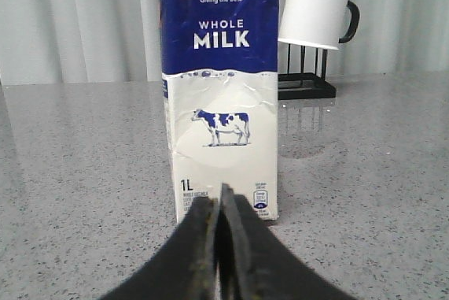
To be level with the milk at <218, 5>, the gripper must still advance 15.4 cm.
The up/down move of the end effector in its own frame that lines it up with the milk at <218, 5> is 6.2 cm up.
